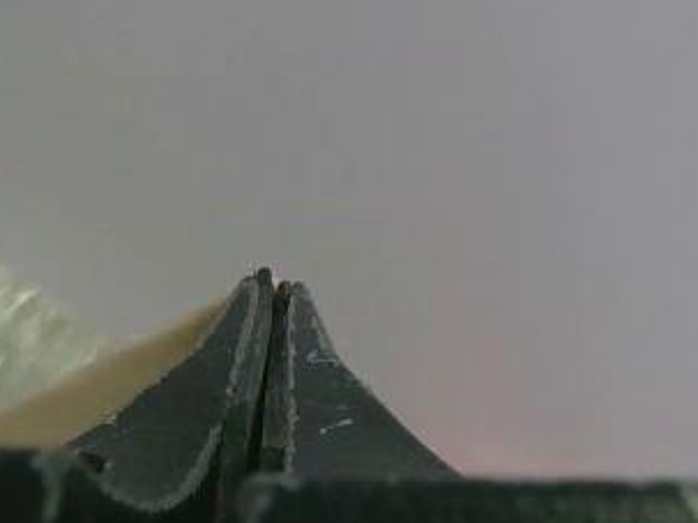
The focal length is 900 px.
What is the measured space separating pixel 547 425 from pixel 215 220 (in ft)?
1.049

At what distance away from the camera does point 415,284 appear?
0.603m

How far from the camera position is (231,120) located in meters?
0.506

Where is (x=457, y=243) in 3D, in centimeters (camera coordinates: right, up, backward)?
(6.7, 1.2, -56.3)

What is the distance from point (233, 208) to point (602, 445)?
14.52 inches

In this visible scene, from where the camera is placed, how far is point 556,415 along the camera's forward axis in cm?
70.8

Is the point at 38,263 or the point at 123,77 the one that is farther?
the point at 38,263

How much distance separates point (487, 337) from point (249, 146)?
0.228 m

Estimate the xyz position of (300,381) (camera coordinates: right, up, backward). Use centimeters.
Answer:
(-0.5, -1.3, -10.0)

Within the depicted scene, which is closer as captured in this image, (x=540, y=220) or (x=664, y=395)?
(x=540, y=220)

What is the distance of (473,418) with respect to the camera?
728 millimetres

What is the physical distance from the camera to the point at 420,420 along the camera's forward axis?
743 mm

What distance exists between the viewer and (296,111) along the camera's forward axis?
0.494 metres

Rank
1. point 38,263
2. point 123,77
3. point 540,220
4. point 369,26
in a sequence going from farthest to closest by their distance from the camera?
point 38,263 → point 540,220 → point 123,77 → point 369,26

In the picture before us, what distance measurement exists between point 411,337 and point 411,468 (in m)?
0.577

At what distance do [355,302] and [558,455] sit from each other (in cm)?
24.7

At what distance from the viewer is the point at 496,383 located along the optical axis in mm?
684

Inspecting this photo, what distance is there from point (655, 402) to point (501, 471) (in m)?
0.169

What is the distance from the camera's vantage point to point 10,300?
2.090 ft

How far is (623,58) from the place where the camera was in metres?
0.439

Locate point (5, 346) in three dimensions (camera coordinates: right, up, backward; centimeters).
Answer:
(-23.9, -5.9, -62.5)

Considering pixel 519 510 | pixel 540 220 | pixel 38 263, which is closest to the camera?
pixel 519 510
